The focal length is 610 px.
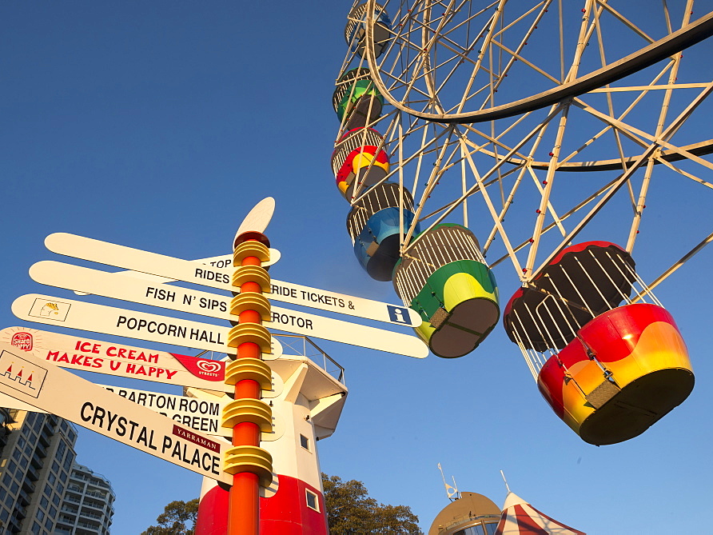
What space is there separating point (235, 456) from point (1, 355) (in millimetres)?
2018

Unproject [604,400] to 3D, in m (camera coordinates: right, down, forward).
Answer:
(4.78, 2.56, 11.88)

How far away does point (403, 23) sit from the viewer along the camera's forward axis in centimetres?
2279

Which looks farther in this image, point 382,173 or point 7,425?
point 7,425

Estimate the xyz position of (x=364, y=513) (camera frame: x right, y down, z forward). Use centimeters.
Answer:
(46, 1363, 3398)

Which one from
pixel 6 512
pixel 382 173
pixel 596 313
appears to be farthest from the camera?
pixel 6 512

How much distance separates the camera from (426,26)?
2096cm

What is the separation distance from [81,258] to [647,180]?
481 inches

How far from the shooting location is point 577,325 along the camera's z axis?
14601mm

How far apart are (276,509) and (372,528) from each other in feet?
60.1

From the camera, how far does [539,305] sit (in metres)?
14.8

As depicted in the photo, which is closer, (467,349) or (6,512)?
(467,349)

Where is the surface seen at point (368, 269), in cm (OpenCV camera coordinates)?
(42, 9, 2244)

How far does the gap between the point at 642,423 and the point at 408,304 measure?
7401 mm

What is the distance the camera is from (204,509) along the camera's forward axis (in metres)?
18.6

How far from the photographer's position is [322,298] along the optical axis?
7.46 m

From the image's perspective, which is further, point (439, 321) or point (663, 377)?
point (439, 321)

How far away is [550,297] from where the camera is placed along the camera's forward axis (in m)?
14.6

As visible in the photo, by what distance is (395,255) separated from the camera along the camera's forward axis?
21707mm

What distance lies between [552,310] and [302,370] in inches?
375

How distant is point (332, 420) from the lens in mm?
22990

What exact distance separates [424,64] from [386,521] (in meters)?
24.9

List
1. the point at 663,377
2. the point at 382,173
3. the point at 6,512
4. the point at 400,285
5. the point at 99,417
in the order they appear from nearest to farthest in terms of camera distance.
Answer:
the point at 99,417, the point at 663,377, the point at 400,285, the point at 382,173, the point at 6,512
